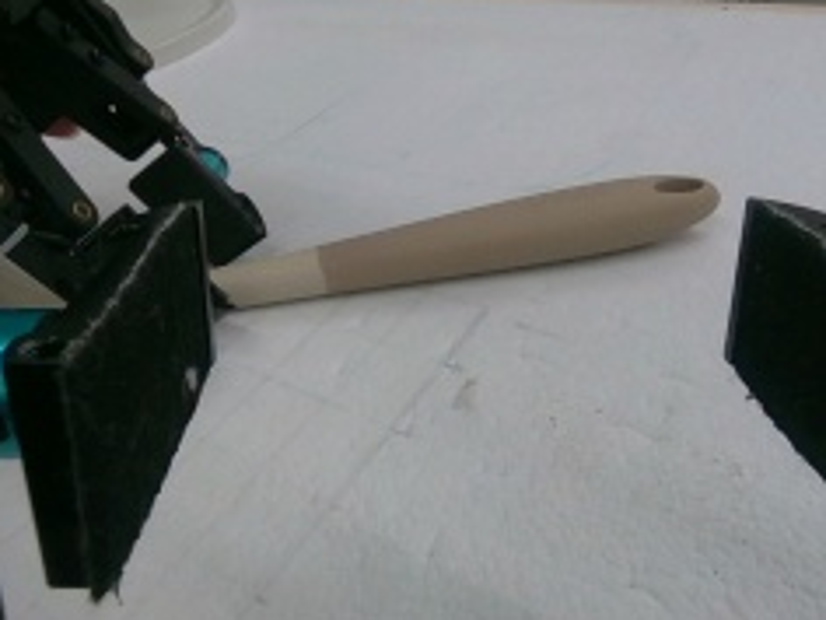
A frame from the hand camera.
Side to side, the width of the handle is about 19 mm.
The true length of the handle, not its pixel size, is 141 mm.
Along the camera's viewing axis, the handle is 211 mm out.
